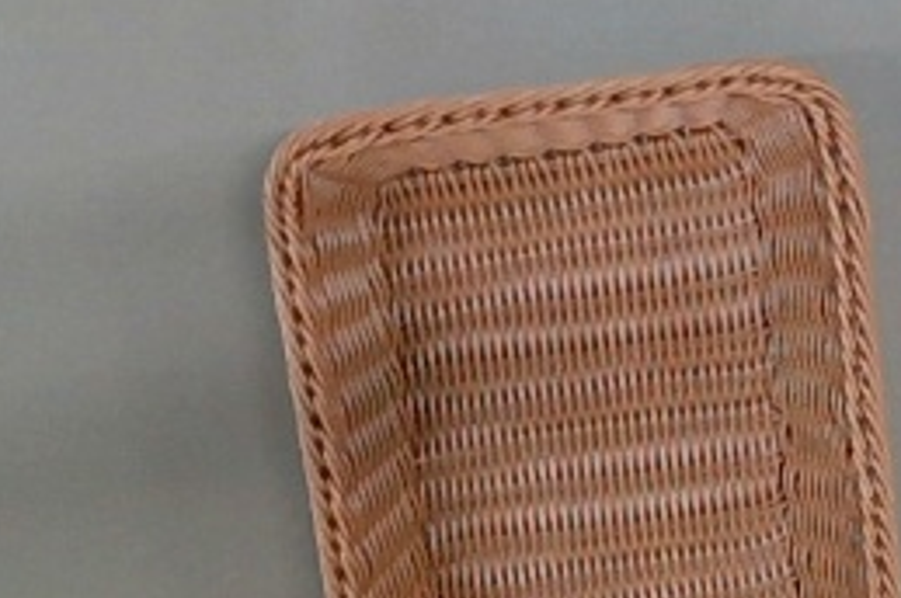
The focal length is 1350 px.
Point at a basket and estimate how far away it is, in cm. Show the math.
Pixel: (579, 338)
Edges: (315, 505), (885, 435)
Size in the image = √((885 - 315)² + (505 - 435)²) = 574 px
Real size ≈ 23.8 cm
Distance from the camera = focal length × real size / size in the image = 1350 × 23.8 / 574 = 56.0 cm
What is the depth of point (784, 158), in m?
0.575
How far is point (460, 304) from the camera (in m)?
0.606
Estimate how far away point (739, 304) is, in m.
0.608
